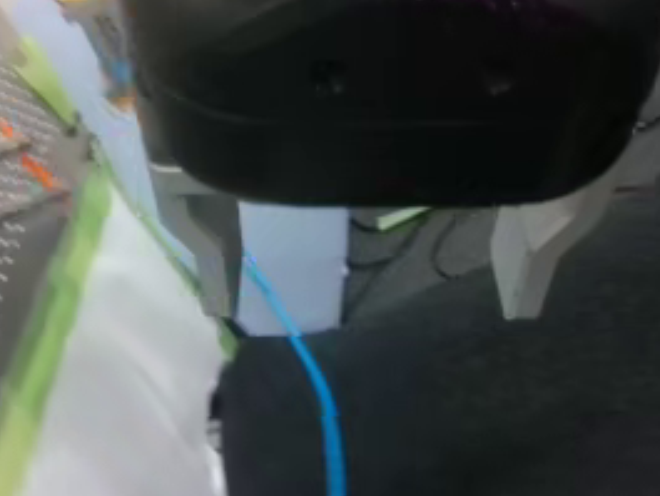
range to the spot at pixel <16, 115> = 64.0 cm
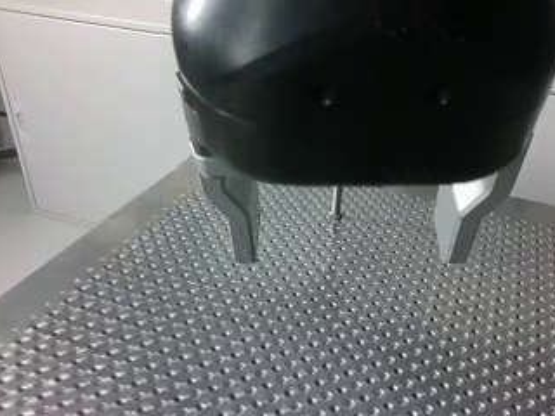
range to the spot at pixel <524, 292> = 55.5 cm
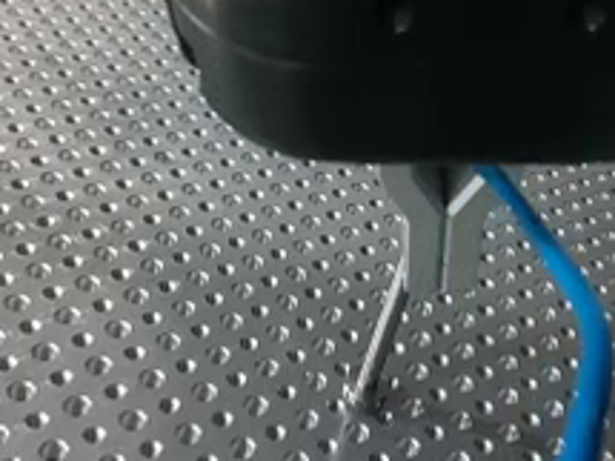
range to the spot at pixel <253, 167> = 45.3 cm
